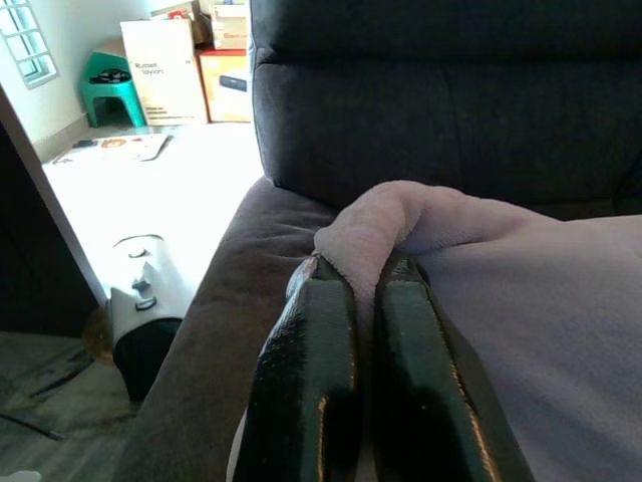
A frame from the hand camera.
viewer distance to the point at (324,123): 58.1 cm
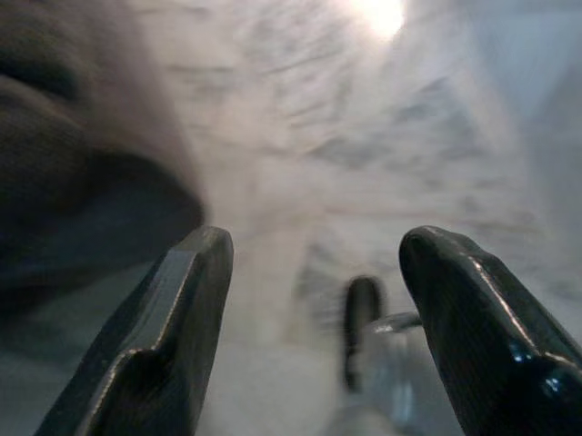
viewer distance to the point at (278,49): 72.1 cm
